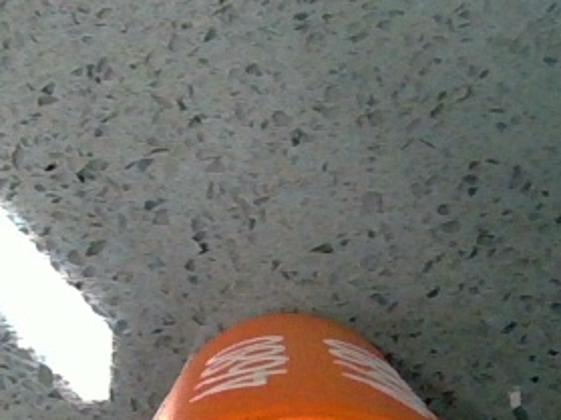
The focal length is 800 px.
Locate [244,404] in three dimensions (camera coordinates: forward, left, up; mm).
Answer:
(76, 3, -19)

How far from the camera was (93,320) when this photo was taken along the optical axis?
14.3 centimetres

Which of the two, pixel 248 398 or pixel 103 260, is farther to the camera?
pixel 103 260

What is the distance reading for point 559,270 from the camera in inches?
5.75

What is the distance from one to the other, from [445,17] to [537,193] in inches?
1.36

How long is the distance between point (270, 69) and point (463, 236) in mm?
45

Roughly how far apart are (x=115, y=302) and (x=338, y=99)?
0.054 metres

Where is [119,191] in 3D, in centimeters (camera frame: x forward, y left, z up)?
(14.4, 2.9, 0.3)

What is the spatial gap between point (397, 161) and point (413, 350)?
3.4 centimetres

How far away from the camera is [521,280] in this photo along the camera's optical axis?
0.146 m

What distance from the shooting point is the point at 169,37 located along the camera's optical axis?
0.145m

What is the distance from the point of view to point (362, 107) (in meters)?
0.145

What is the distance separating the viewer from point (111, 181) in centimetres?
14.4

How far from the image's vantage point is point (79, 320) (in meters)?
0.143

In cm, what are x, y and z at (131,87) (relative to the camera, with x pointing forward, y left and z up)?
(14.4, 2.7, 2.2)

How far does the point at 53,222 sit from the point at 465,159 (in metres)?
0.074

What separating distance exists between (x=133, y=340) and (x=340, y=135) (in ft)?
0.171

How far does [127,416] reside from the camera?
0.143 meters

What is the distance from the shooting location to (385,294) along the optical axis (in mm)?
145

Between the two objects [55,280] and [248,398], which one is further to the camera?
[55,280]
